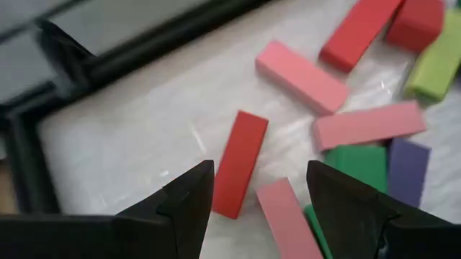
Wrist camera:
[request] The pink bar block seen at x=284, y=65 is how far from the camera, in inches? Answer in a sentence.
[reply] The pink bar block seen at x=284, y=65 has a depth from the camera of 7.0 in.
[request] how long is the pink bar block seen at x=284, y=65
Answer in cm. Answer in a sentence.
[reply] The span of the pink bar block seen at x=284, y=65 along its longest direction is 7.1 cm.
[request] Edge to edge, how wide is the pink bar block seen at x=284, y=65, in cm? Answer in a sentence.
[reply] The estimated width of the pink bar block seen at x=284, y=65 is 2.4 cm.
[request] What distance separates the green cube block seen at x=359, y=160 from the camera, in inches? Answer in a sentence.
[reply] Seen from the camera, the green cube block seen at x=359, y=160 lies at a depth of 5.4 in.
